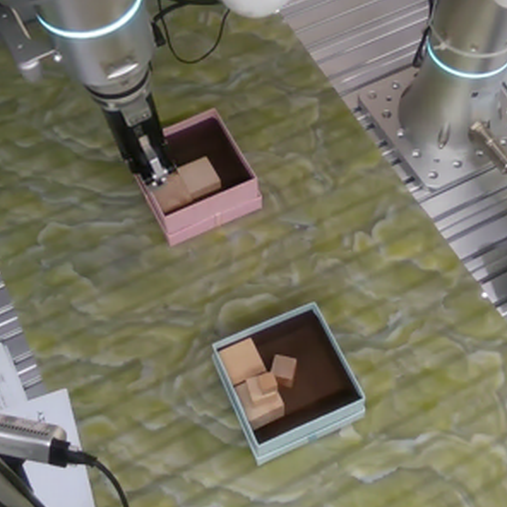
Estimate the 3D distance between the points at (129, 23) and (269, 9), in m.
0.14
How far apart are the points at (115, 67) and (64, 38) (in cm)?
5.5
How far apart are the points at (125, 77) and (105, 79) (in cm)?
2.0
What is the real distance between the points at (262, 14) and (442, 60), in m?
0.50
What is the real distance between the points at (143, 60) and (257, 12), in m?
0.16
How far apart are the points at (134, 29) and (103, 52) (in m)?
0.04
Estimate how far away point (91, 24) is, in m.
0.71
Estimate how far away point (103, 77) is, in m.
0.77
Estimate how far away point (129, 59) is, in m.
0.77
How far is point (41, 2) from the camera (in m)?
0.69
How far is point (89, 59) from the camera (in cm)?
74.8
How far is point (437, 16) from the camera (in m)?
1.09
